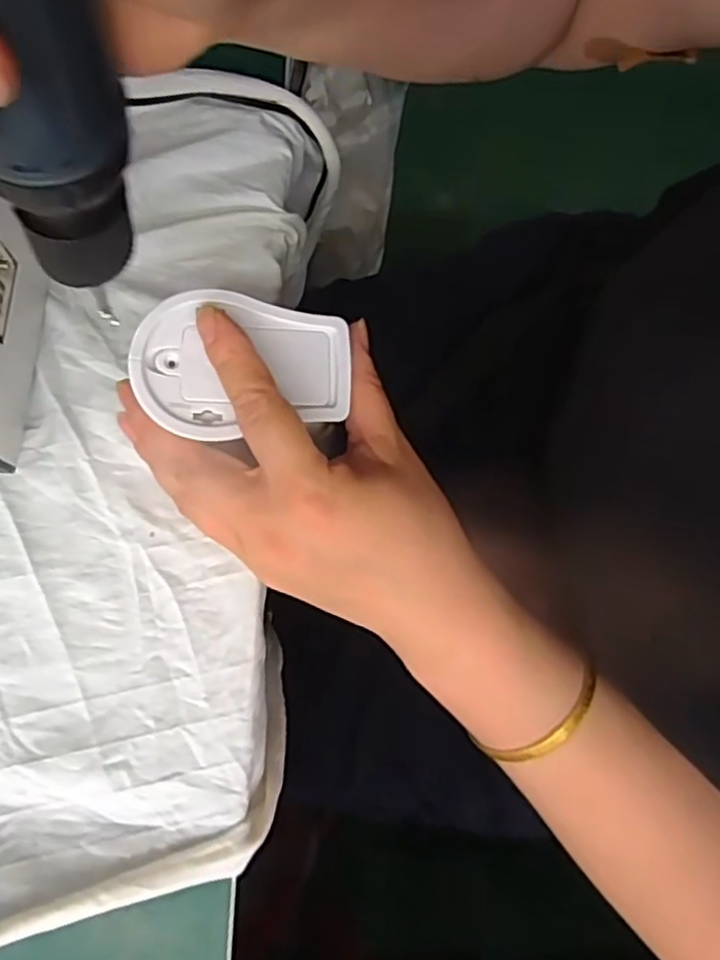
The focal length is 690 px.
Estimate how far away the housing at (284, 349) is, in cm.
28.0
